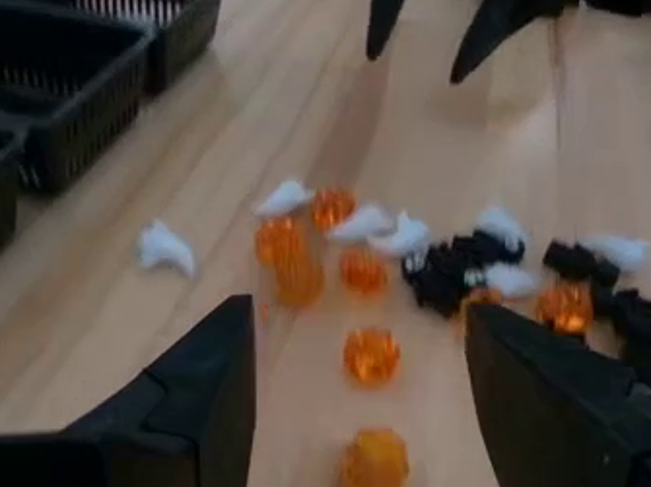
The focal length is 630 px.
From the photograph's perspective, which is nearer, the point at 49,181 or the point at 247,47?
the point at 49,181

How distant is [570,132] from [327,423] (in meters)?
0.26

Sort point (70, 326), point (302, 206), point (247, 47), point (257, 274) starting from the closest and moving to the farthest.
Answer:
point (70, 326)
point (257, 274)
point (302, 206)
point (247, 47)

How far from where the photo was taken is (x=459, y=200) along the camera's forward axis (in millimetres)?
336

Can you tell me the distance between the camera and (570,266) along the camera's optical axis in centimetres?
29.0

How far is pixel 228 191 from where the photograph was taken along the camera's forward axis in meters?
0.33

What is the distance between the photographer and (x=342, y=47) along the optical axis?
0.46m

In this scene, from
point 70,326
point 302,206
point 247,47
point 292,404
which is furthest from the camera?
point 247,47

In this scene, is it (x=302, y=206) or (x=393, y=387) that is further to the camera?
(x=302, y=206)

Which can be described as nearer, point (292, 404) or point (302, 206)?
point (292, 404)

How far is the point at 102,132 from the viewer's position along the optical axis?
0.33 meters

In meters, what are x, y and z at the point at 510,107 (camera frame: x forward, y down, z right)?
(0.415, -0.091, 0.123)

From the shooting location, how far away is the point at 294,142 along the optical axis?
0.37 metres

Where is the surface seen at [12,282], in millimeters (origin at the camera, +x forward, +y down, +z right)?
(275, 17, -136)

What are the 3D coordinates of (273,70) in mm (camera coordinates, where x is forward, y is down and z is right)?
(432, -120, -36)

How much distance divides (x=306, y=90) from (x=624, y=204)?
0.681 feet

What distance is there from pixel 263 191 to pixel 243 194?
10mm

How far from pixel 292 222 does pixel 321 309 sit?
2.20 inches

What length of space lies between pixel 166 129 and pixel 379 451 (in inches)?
9.47

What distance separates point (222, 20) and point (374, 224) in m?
0.27

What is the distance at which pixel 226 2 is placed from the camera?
1.681 ft

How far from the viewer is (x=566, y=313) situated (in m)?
0.27

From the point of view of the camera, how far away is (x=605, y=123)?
40.7 centimetres
